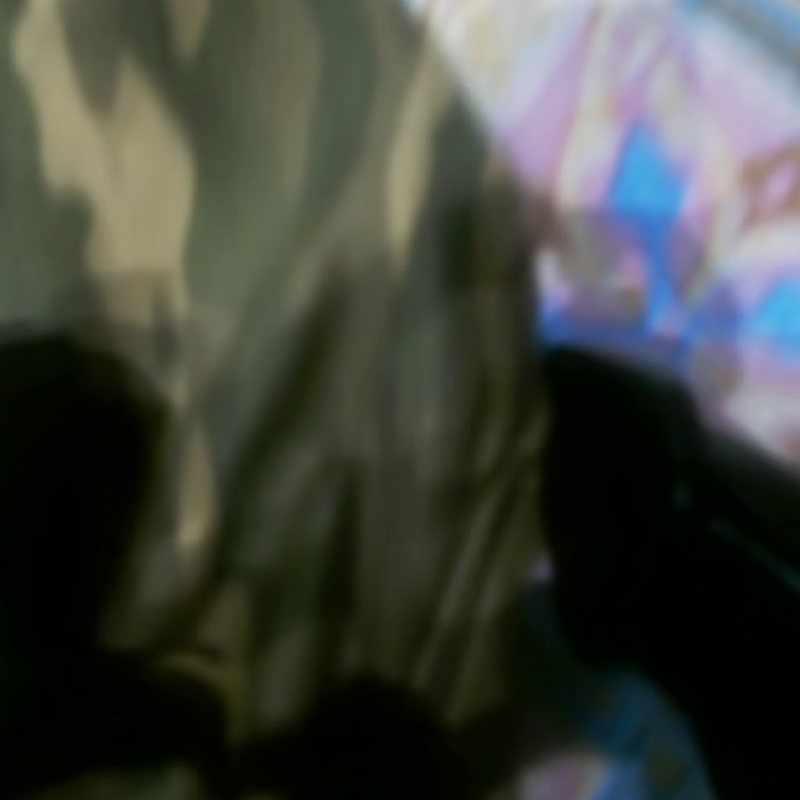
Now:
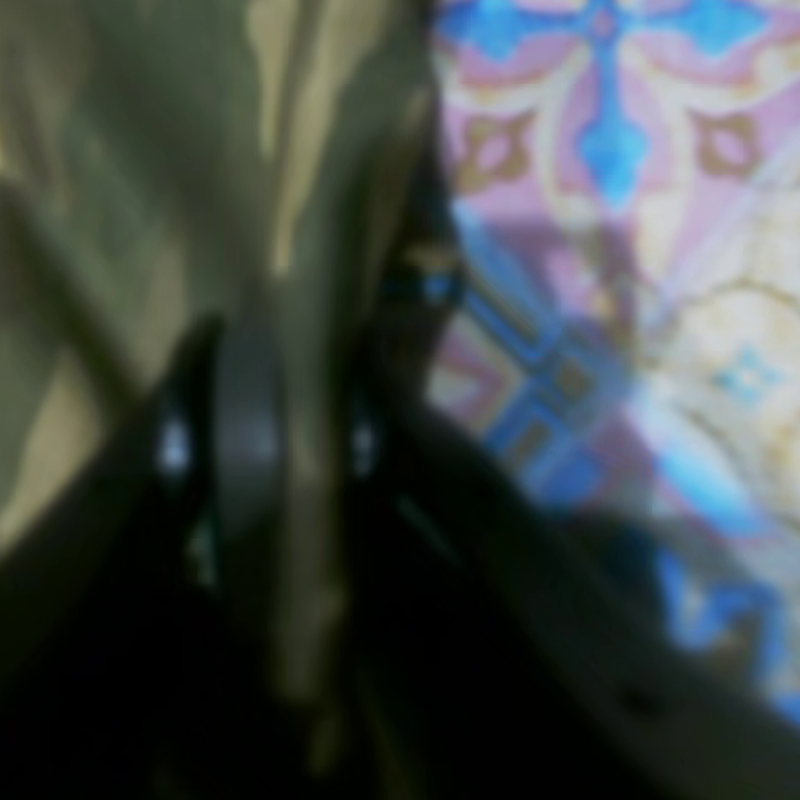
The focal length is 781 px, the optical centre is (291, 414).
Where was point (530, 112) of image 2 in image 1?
hidden
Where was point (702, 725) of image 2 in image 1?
on the gripper
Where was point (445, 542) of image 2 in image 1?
on the gripper
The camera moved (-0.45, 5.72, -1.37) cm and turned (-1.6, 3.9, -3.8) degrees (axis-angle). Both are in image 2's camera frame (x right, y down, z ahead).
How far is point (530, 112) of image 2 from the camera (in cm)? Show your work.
Match in image 1: hidden, so can't triangulate
Depth by eye ≈ 13.4 cm
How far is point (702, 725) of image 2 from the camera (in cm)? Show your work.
Match in image 1: it moves with the camera, so can't triangulate
Depth by eye ≈ 5.5 cm
